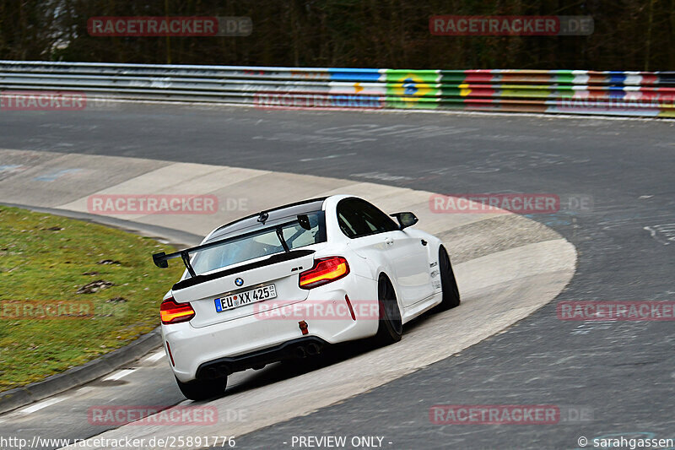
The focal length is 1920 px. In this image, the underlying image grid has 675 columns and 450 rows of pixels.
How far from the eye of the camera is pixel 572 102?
148 feet

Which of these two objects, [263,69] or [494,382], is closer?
[494,382]

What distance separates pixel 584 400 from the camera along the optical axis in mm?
11000

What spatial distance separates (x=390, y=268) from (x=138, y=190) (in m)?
23.0

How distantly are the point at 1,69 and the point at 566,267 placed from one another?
157ft

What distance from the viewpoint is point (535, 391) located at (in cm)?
1161

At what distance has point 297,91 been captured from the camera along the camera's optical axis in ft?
181

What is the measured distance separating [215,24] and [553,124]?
1205 inches

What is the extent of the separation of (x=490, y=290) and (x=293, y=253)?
5.86 metres

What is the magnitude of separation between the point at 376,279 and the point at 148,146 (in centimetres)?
3171

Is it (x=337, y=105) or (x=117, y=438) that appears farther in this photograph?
(x=337, y=105)

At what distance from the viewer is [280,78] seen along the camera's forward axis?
182 ft

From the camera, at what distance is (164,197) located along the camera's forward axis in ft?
124

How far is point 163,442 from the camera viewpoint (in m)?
12.4

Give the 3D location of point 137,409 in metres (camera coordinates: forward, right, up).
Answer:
(15.43, -1.60, -1.48)

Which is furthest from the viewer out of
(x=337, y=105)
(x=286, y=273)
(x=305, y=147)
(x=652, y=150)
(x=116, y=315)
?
(x=337, y=105)

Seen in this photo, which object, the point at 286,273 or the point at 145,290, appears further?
the point at 145,290

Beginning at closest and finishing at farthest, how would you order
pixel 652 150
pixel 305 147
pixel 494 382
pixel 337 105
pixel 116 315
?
pixel 494 382
pixel 116 315
pixel 652 150
pixel 305 147
pixel 337 105

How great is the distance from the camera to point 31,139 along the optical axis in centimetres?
5106

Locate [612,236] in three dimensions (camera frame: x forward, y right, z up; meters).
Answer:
(23.14, 3.30, -0.14)

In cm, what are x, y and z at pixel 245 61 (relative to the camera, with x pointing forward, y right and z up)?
(7181, -345, 611)

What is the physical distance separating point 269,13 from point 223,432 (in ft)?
195

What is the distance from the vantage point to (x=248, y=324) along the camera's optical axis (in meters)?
14.7
